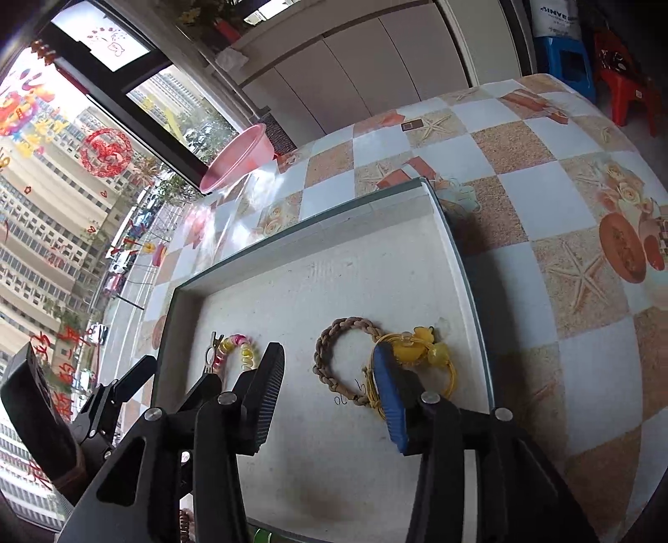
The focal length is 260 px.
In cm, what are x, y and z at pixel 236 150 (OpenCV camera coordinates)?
(-42.8, -63.7, 104.5)

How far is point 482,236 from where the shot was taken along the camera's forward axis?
146mm

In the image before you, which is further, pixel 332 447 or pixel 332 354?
pixel 332 354

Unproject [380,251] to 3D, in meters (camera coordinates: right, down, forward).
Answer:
(0.038, -0.024, 0.181)

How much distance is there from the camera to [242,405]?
7.5cm

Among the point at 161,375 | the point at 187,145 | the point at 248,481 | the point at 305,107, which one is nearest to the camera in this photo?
the point at 248,481

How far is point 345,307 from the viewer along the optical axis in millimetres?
174

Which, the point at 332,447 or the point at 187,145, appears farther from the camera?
the point at 187,145

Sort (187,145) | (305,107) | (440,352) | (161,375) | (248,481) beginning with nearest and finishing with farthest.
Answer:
(440,352) < (248,481) < (161,375) < (187,145) < (305,107)

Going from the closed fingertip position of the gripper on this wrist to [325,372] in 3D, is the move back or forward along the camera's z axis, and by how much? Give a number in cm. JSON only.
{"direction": "forward", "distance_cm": 2.7}

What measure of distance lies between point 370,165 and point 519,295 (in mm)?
188

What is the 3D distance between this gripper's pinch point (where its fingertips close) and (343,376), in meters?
0.031

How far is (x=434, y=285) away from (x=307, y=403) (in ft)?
0.364

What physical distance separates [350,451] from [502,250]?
0.503 ft

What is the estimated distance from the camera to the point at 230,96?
105.2 centimetres

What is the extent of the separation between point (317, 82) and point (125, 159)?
979 millimetres

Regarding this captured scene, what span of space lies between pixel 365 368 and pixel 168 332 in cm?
22.9

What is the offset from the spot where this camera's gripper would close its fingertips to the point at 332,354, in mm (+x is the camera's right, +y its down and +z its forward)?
(2, 8, 33)

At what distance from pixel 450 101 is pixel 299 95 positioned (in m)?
1.185

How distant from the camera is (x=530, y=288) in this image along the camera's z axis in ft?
0.378

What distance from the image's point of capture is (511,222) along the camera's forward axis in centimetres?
13.7

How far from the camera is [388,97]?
1046mm

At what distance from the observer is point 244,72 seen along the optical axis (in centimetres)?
91.6

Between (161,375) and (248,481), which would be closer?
(248,481)

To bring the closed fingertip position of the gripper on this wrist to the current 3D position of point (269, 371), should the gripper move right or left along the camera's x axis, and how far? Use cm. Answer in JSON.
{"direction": "left", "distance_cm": 2.4}

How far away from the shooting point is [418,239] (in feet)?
0.555

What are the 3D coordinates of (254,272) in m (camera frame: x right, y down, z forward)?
(-0.070, -0.013, 0.240)
